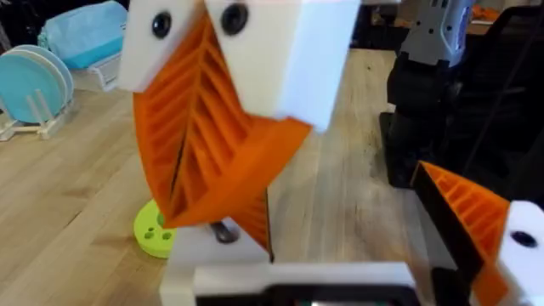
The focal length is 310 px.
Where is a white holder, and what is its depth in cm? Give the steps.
Position in the image: (52, 122)
Opposite edges: (36, 89), (37, 133)
Apparent size = sqrt((37 - 36)**2 + (133 - 89)**2) = 44 px
Physical size ~ 7.3 cm
Distance from the camera = focal length * physical size / apparent size = 310 * 7.3 / 44 = 51.4 cm
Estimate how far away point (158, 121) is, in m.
0.139
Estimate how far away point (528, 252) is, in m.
0.105
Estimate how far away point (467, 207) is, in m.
0.131
